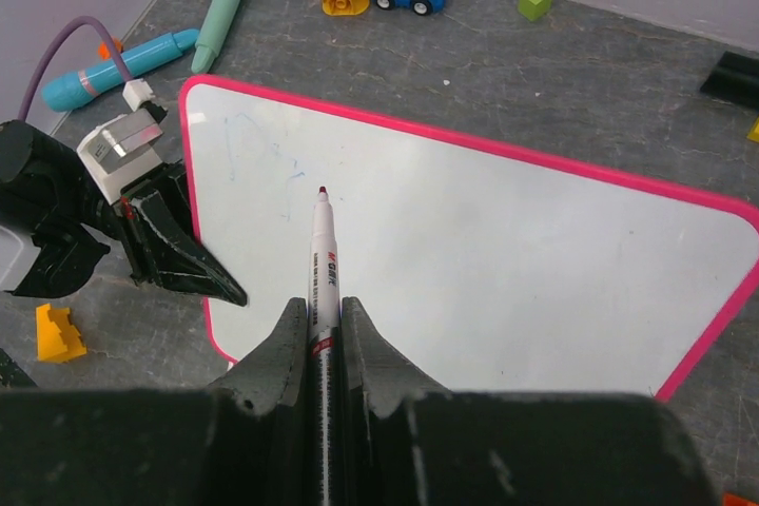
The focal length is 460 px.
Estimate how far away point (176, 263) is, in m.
0.376
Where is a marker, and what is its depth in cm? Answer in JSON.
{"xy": [326, 458], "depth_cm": 9.0}
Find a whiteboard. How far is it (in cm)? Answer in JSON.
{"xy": [549, 273], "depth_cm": 27.0}
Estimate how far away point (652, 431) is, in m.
0.032
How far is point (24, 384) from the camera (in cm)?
54.3
